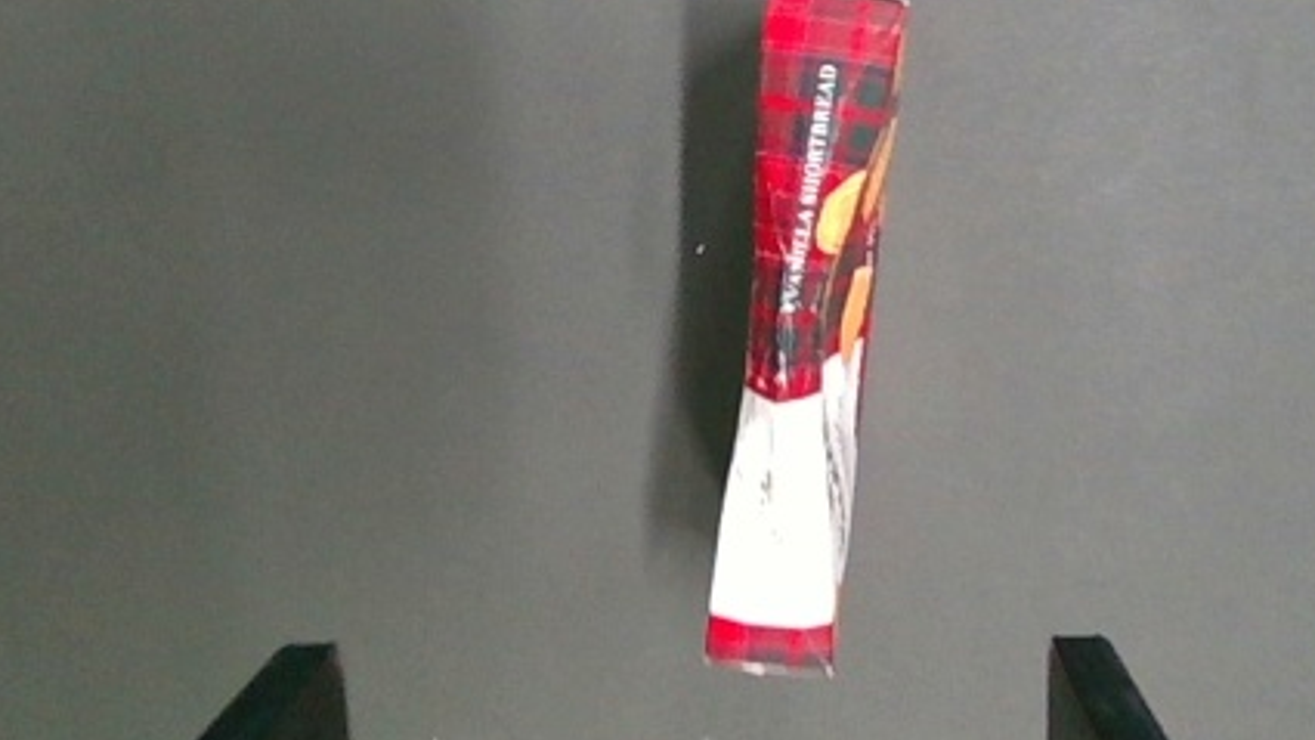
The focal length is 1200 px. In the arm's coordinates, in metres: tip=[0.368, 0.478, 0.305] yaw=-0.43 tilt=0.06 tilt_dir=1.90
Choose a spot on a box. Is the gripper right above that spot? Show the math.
Box: pixel (806, 326)
Spot straight below the gripper: (759, 365)
Error right in the picture ≈ 0.015 m
Error up in the picture ≈ 0.011 m
Picture right, in the arm's axes = (cos(yaw), sin(yaw)) = (cos(-0.43), sin(-0.43)) = (0.909, -0.417)
Picture up, in the arm's axes = (-sin(yaw), cos(yaw)) = (0.417, 0.909)
Move = error right × picture right + error up × picture up = 0.015 × (0.909, -0.417) + 0.011 × (0.417, 0.909) = (0.018, 0.004) m
Goal = tip + move = (0.368, 0.478) + (0.018, 0.004) = (0.386, 0.482) m
Length of the move = √(0.018² + 0.004²) = 0.018 m
Lined up (within 0.02 m)? 0.018 < 0.02, so yes
